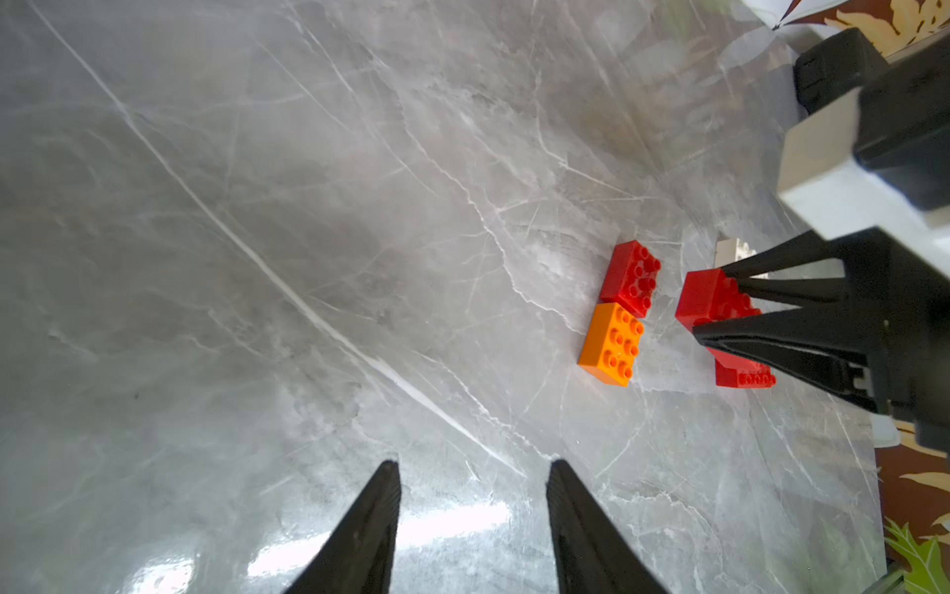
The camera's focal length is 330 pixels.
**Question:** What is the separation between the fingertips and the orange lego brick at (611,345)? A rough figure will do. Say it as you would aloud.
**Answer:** seven inches

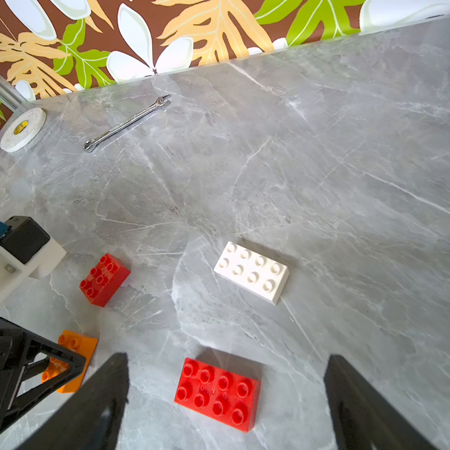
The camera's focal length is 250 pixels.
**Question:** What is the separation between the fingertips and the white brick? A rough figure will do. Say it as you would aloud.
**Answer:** six inches

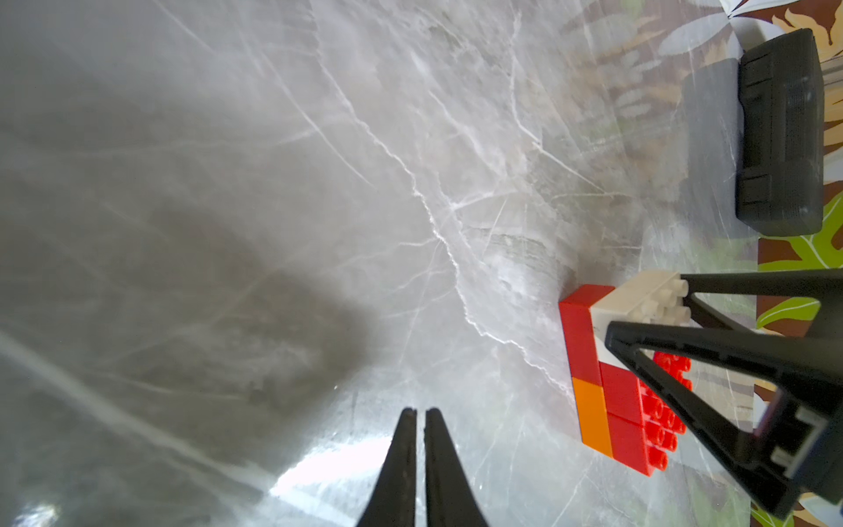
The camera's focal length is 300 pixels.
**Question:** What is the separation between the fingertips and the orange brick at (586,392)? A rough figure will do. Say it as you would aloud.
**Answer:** six inches

